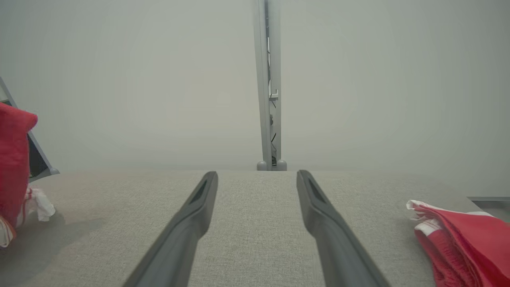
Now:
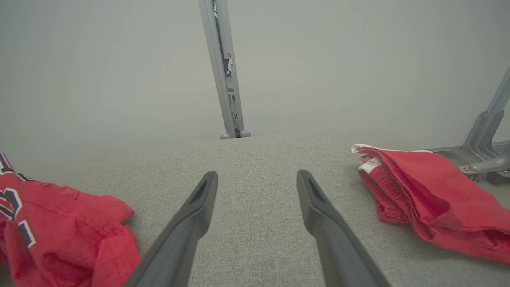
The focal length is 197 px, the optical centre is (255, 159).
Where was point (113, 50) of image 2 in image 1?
[173, 79]
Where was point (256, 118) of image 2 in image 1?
[294, 149]
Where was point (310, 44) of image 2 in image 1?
[356, 84]
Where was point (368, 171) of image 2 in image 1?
[426, 233]
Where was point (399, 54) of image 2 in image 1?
[449, 98]
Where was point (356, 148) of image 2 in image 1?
[411, 204]
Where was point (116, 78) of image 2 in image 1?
[171, 103]
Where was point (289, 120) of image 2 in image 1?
[327, 154]
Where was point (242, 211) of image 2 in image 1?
[292, 257]
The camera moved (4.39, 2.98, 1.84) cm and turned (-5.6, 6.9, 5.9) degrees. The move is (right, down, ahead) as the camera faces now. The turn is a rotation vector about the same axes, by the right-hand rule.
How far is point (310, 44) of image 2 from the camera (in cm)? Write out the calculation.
Same point in image 1: (356, 84)
Lens distortion: small
Without the rotation = (356, 84) rotated by (5.6, -6.9, -5.9) degrees = (322, 57)
Shift in y = 57 - 44 = 13 px
Pixels from centre = 57 - 159 = -102 px
Depth = (focal length · move down - pixels from centre · move ahead) / shift = (197 · 2.98 - (-102) · 1.84) / 13 = (587.06 - (-187.68)) / 13 = 774.74 / 13 = 59.6 cm
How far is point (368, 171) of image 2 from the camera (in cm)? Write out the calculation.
Same point in image 1: (426, 233)
Lens distortion: too large to triangulate
Depth ≈ 23.6 cm
